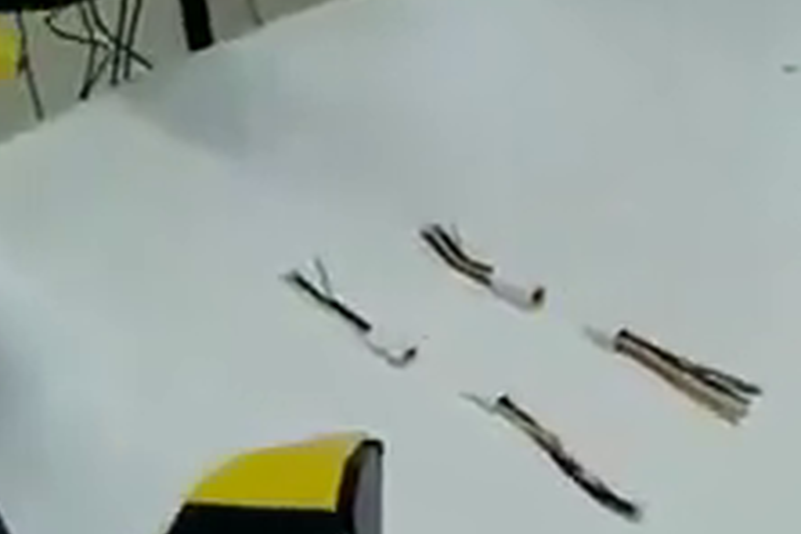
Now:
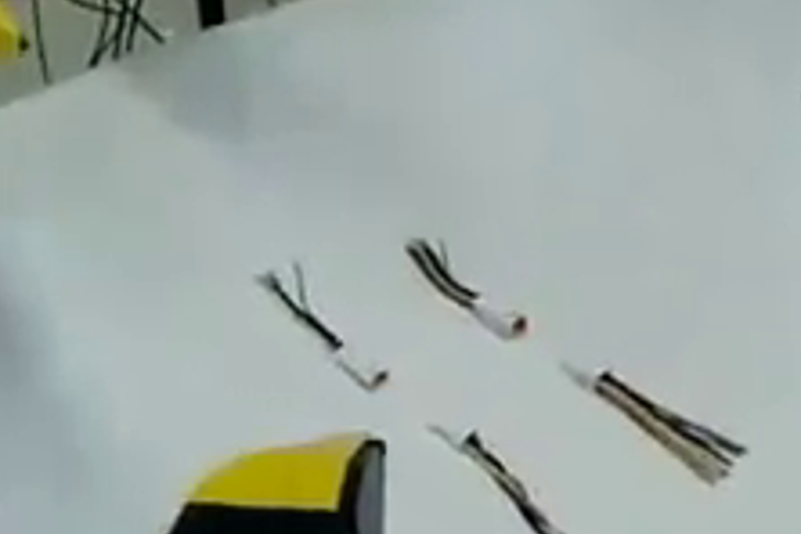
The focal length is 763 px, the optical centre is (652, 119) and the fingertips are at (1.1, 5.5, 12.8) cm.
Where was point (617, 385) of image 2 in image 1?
[636, 340]
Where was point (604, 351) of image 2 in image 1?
[619, 314]
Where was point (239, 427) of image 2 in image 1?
[254, 419]
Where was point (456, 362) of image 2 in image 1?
[480, 333]
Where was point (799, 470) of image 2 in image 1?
out of view
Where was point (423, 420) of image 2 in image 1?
[454, 388]
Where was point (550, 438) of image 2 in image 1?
[576, 394]
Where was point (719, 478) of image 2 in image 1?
[739, 418]
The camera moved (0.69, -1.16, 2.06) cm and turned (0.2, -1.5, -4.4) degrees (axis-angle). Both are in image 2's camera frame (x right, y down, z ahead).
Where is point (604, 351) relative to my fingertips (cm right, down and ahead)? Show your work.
Match in image 1: (619, 314)
Lens distortion: too large to triangulate
Estimated depth ≈ 32.0 cm
Right of the camera ≈ -2.1 cm
Down from the camera ≈ 10.1 cm
Offset = (right, down, depth) − fingertips = (-2.1, 10.1, 32.0) − (1.1, 5.5, 12.8) = (-3.2, 4.6, 19.2) cm
If I closed now, would that point be between the fingertips? no
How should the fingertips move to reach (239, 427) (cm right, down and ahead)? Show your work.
Match in image 1: (254, 419)
Lens distortion: too large to triangulate
Estimated depth ≈ 25.2 cm
Right of the camera ≈ -16.3 cm
Down from the camera ≈ 12.2 cm
Offset = (right, down, depth) − fingertips = (-16.3, 12.2, 25.2) − (1.1, 5.5, 12.8) = (-17.4, 6.7, 12.4) cm
If I closed now, would that point be between the fingertips? no
